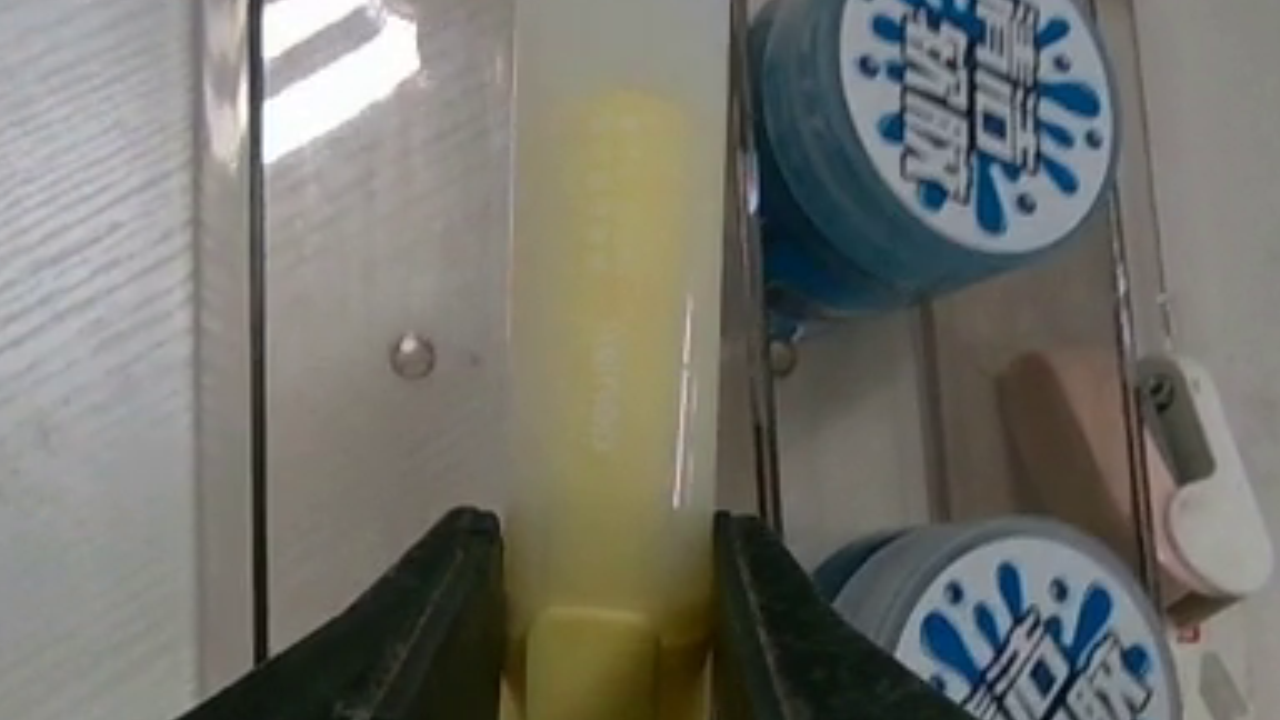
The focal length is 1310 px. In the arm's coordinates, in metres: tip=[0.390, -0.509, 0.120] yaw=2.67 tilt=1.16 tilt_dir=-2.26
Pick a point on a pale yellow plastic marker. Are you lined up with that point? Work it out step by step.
Pale yellow plastic marker: at (621, 28)
Spot straight below the gripper: (611, 538)
Gap right in the picture ≈ -0.008 m
Gap up in the picture ≈ 0.052 m
Picture right, in the arm's axes = (cos(yaw), sin(yaw)) = (cos(2.67), sin(2.67)) = (-0.891, 0.454)
Picture up, in the arm's axes = (-sin(yaw), cos(yaw)) = (-0.454, -0.891)
Move = gap right * picture right + gap up * picture up = -0.008 * (-0.891, 0.454) + 0.052 * (-0.454, -0.891) = (-0.016, -0.050) m
Goal = tip + move = (0.390, -0.509) + (-0.016, -0.050) = (0.374, -0.559) m
Distance to move = sqrt((-0.016)^2 + (-0.050)^2) = 0.052 m
Lined up (within 0.02 m)? 0.052 >= 0.02, so no
